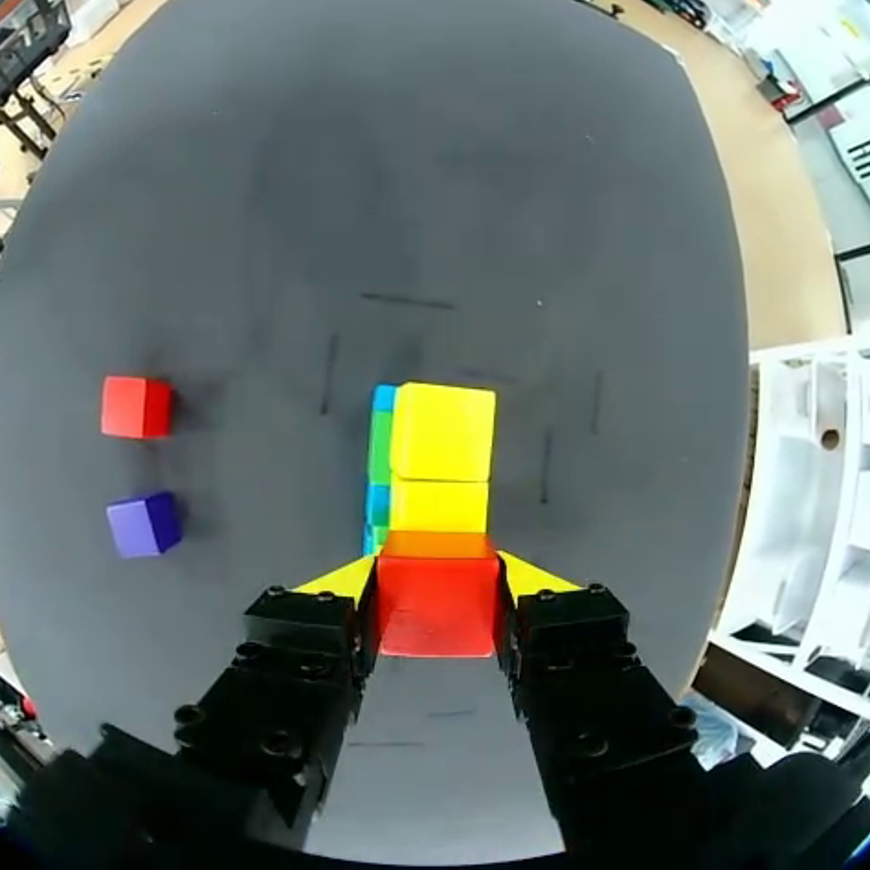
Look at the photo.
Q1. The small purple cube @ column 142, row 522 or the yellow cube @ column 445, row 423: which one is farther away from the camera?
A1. The more distant is the small purple cube.

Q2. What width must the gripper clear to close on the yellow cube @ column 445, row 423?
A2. 32 mm or so.

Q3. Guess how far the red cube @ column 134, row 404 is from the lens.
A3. I'd say 146 mm.

